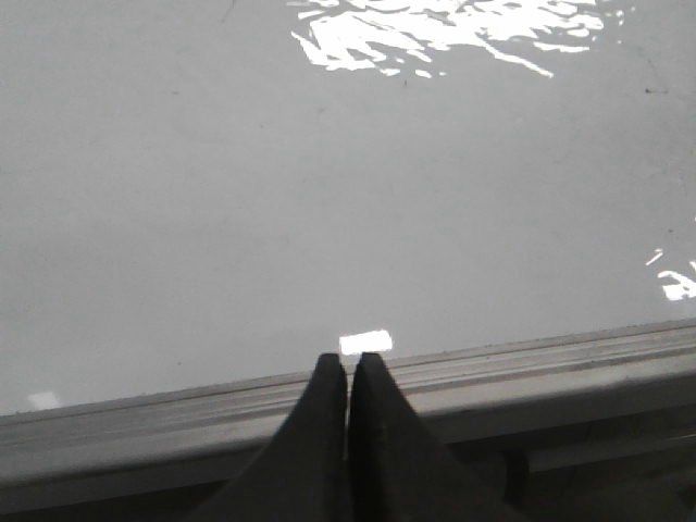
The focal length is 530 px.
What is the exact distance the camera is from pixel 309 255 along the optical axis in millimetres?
177

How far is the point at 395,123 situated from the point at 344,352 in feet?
0.261

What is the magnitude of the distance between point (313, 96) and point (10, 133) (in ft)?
0.320

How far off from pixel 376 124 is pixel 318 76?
26mm

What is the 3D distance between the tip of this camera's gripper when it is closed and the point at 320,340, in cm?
5.8

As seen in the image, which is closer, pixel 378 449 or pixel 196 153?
pixel 378 449

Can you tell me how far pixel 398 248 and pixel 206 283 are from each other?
2.52 inches

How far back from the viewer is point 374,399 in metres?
0.091

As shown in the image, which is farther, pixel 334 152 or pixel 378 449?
pixel 334 152

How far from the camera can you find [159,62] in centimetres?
17.9

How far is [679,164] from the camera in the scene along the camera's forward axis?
19.3cm

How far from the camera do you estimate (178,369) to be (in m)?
0.169

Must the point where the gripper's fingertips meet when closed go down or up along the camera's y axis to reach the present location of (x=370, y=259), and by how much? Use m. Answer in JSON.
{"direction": "up", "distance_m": 0.026}

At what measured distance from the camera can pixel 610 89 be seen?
0.637 ft

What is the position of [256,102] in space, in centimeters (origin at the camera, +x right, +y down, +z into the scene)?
(-3.1, -4.6, 18.1)

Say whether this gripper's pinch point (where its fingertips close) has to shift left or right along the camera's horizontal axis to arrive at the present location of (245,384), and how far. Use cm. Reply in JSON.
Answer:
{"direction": "left", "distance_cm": 3.2}

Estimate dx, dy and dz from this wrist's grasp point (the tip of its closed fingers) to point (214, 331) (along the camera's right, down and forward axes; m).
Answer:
(-0.042, -0.004, 0.055)

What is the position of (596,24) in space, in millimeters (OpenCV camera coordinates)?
(90, -78, 196)

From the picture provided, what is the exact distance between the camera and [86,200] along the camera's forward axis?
17.2cm

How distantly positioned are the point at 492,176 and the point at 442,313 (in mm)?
51

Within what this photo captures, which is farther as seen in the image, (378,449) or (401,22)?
(401,22)

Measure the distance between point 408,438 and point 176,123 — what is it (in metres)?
0.136

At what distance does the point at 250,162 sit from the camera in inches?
7.04

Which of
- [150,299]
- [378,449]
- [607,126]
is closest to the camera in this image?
[378,449]

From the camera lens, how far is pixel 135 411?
0.543 ft

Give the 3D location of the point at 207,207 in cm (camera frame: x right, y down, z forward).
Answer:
(-4.6, -1.1, 17.6)

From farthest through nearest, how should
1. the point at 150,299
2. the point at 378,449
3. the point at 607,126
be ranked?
1. the point at 607,126
2. the point at 150,299
3. the point at 378,449
